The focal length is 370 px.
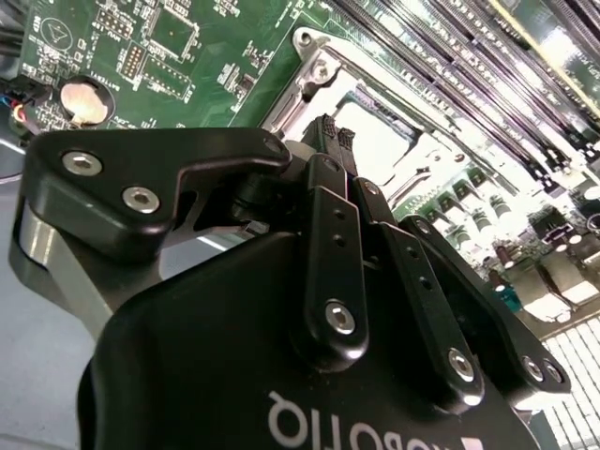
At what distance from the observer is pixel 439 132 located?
17.2 centimetres

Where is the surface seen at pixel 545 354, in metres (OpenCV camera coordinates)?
(0.066, 0.035, 0.098)

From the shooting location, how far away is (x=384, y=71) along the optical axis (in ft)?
0.510

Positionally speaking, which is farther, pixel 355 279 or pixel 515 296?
pixel 515 296

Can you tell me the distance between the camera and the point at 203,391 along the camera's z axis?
55 millimetres

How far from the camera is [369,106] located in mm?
164

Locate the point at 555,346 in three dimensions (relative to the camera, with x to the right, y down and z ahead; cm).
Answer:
(15.1, 7.2, 21.5)

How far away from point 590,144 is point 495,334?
0.118m

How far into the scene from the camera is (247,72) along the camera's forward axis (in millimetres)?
160

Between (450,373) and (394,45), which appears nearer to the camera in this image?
(450,373)

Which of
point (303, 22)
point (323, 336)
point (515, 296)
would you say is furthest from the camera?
point (515, 296)

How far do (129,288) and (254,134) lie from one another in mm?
63

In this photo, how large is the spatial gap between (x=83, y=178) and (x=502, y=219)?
0.198 metres

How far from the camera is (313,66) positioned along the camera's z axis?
0.151 meters

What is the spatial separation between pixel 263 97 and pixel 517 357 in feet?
0.447

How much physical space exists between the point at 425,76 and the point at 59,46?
0.508 ft

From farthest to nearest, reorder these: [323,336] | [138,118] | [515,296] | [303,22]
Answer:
[515,296], [138,118], [303,22], [323,336]

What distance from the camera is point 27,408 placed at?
12.1 cm

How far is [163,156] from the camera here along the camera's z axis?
8.7 cm

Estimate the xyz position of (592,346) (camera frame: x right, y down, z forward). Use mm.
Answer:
(161, 67, 201)

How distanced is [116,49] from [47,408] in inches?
5.51

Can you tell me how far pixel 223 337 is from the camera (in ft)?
0.208

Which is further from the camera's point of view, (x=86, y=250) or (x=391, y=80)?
(x=391, y=80)
